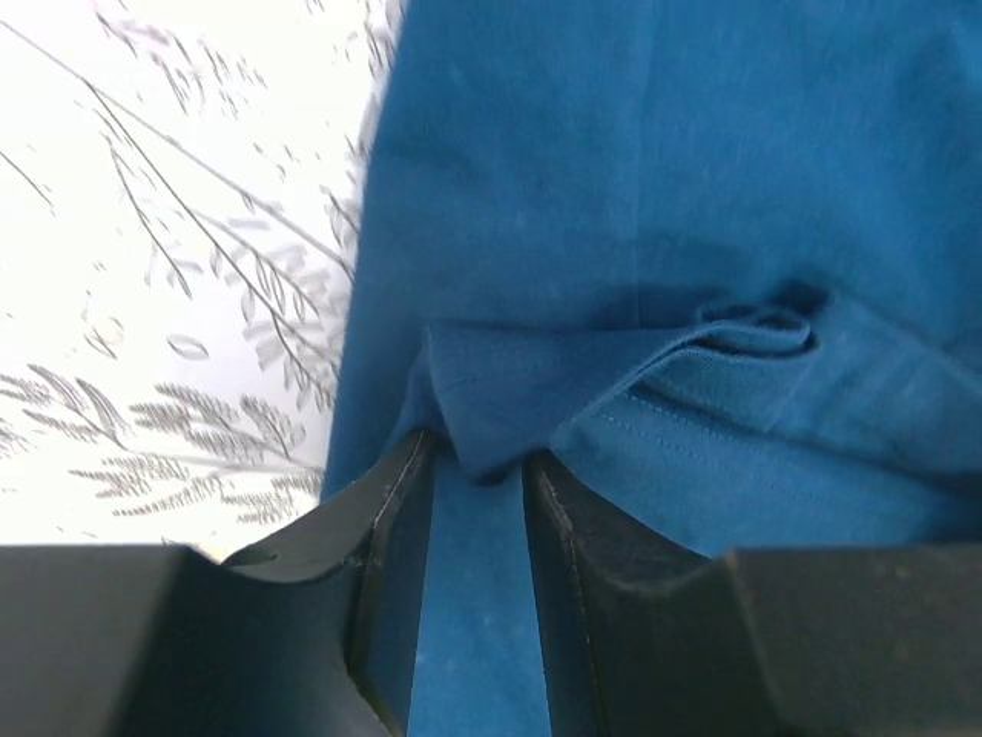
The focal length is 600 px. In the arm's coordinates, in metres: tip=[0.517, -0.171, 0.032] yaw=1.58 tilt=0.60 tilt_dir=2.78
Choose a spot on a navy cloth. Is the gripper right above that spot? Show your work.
Navy cloth: pixel (672, 231)
Going straight down, the gripper lands at: (473, 446)
Offset right in the picture ≈ 0.048 m
Offset up in the picture ≈ 0.051 m
Picture right, in the arm's axes = (cos(yaw), sin(yaw)) = (cos(1.58), sin(1.58)) = (-0.009, 1.000)
Picture up, in the arm's axes = (-sin(yaw), cos(yaw)) = (-1.000, -0.009)
Move = offset right · picture right + offset up · picture up = 0.048 · (-0.009, 1.000) + 0.051 · (-1.000, -0.009) = (-0.051, 0.048) m
Target = tip + move = (0.517, -0.171) + (-0.051, 0.048) = (0.466, -0.123) m
Distance to move = √((-0.051)² + 0.048²) = 0.070 m
Lined up (within 0.02 m)? 0.070 ≥ 0.02, so no
